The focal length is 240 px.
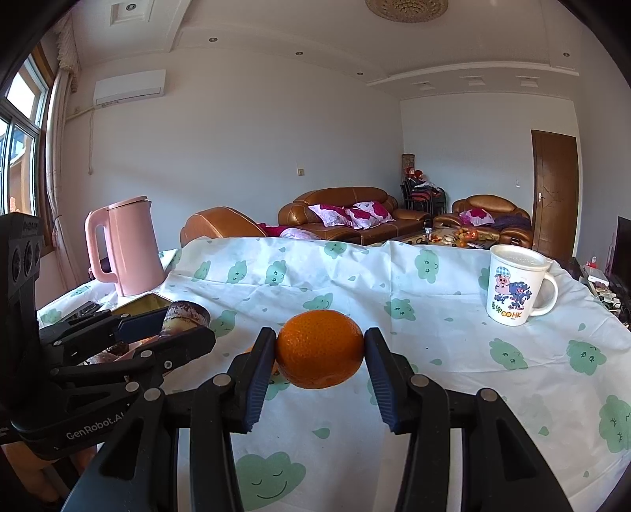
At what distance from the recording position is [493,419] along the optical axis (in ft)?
0.158

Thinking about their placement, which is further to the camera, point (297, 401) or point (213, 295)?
point (213, 295)

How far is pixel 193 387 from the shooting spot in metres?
0.205

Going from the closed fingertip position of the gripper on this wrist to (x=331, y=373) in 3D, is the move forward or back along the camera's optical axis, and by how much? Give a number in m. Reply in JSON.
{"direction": "back", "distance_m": 0.025}

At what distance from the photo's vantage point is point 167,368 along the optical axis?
10.4cm

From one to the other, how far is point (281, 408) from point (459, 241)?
2.048 meters

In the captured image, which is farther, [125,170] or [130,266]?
[125,170]

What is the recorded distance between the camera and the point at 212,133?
213.6cm

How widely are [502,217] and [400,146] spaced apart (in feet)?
8.065

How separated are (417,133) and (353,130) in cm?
154.5

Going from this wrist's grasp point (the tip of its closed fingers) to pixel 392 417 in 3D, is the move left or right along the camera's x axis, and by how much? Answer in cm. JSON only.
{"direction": "right", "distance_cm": 2.2}

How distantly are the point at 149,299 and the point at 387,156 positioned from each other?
447.5 centimetres

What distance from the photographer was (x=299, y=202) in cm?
283.1

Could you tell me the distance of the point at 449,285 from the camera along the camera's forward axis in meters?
0.365

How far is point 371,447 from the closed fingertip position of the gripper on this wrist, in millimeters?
103

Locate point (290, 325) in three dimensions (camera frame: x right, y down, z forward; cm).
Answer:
(-1.4, 2.7, 11.7)

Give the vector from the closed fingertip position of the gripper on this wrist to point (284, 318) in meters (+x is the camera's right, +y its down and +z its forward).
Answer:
(-0.048, 0.029, 0.206)

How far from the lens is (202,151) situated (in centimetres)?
213.3

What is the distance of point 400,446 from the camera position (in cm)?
13.8

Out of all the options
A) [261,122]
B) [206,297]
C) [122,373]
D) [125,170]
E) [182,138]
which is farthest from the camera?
[261,122]

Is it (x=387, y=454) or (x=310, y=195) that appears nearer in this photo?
(x=387, y=454)

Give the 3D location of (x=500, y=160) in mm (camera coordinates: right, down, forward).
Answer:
(3003, -1832, 2835)

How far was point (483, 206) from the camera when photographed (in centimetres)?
300.3

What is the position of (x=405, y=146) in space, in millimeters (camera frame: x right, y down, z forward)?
(1744, -2510, 4167)

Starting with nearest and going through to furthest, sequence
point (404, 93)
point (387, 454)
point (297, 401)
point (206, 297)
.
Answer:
point (387, 454) → point (297, 401) → point (206, 297) → point (404, 93)

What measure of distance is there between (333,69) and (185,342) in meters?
4.111

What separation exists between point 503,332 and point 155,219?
264.7 cm
